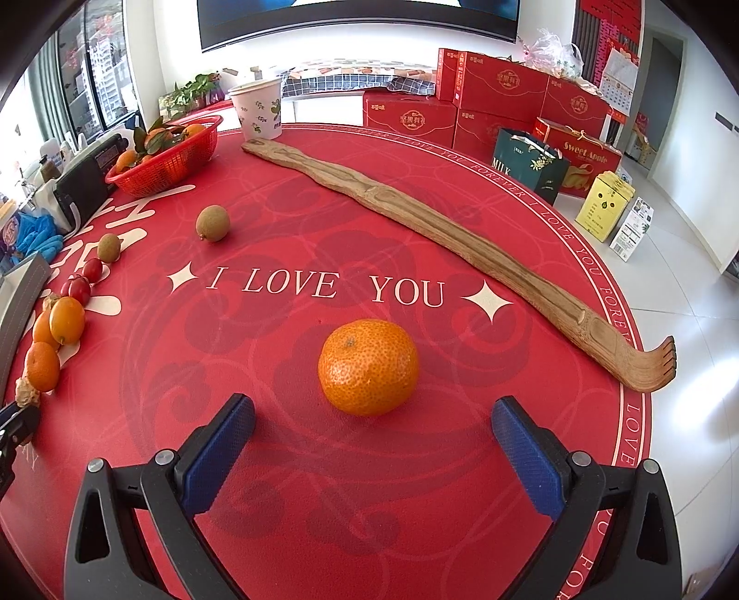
Query: Depth ordering question: pixel (428, 424) in front of pixel (487, 296) relative to the camera?
Result: Yes.
Query: Estimate the camera's range to pixel (292, 525). Report lengths in millimetres.
Result: 85 mm.
Query: i need the depth for pixel (186, 194)
Report lengths in millimetres.
Result: 231 mm.
Query: What is the depth value of pixel (180, 114)? Report lengths in millimetres.
Result: 1199 mm.
Query: Of pixel (237, 327) and pixel (481, 195), which has the smaller depth?
Result: Pixel (237, 327).
Query: I want to know how far pixel (428, 424) is from pixel (292, 525). Report lengths in millimetres.
Result: 69 mm.
